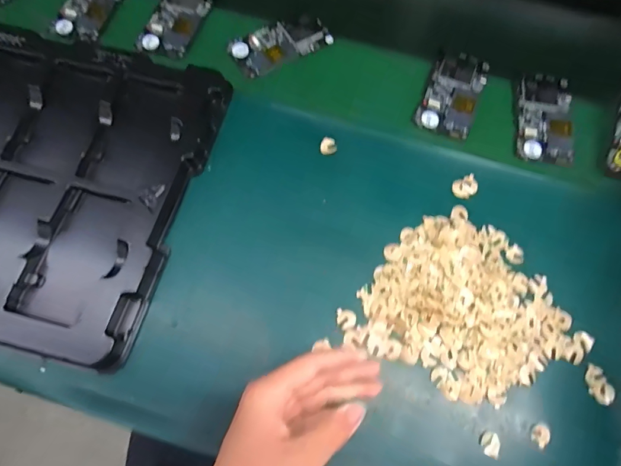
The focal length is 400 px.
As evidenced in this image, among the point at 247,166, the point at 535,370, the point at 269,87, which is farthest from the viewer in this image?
the point at 269,87

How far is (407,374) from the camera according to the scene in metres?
0.359

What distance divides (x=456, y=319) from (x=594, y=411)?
0.145m

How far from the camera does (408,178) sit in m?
0.429

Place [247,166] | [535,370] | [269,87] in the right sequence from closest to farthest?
1. [535,370]
2. [247,166]
3. [269,87]

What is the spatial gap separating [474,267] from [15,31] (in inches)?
23.25

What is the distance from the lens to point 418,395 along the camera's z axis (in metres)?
0.355

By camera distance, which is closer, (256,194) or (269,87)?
(256,194)

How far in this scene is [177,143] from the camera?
0.443 metres

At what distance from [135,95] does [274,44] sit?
0.590 feet

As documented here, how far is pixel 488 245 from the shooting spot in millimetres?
406

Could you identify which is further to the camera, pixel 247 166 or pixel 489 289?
pixel 247 166

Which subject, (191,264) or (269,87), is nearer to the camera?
(191,264)

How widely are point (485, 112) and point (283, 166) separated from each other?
248mm

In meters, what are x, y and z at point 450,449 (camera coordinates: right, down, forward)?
(0.122, 0.187, 0.342)

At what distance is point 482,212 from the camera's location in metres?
0.425

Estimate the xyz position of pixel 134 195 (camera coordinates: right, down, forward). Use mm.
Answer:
(-178, -38, 421)

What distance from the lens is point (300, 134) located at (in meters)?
0.457

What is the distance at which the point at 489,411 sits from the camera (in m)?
0.351

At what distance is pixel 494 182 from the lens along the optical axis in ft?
1.407

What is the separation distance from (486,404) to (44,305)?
416 millimetres

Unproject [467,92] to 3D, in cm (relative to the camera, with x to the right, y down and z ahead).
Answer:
(19.0, -17.0, 48.4)

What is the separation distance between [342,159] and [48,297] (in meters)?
0.321
